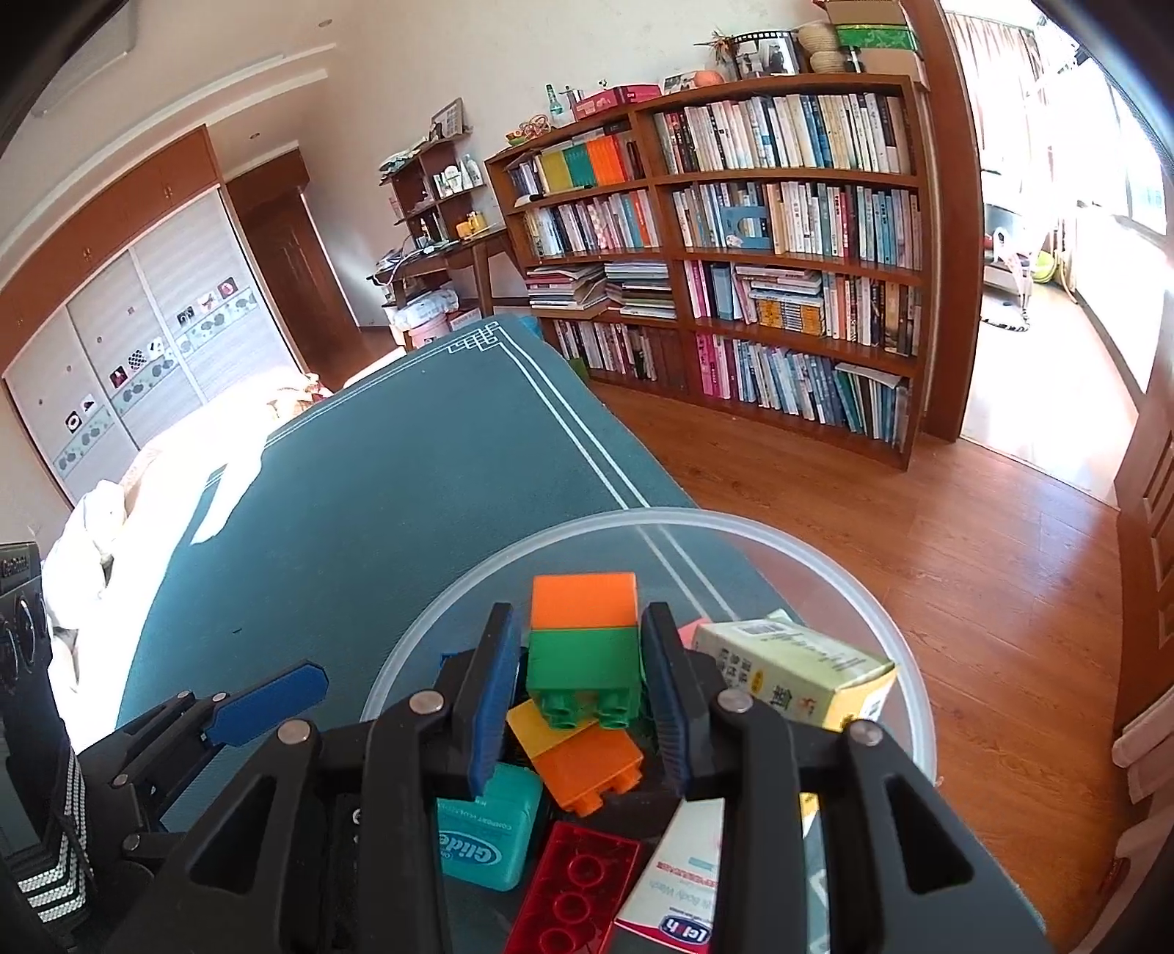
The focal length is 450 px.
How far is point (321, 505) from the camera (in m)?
0.353
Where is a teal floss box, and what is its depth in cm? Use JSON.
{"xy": [486, 833], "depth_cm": 12.1}
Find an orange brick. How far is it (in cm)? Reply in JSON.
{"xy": [585, 601], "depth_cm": 12.6}
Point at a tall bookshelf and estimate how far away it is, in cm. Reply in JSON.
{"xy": [637, 117], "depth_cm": 93.3}
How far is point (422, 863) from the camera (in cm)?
4.4
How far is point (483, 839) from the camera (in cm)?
11.9
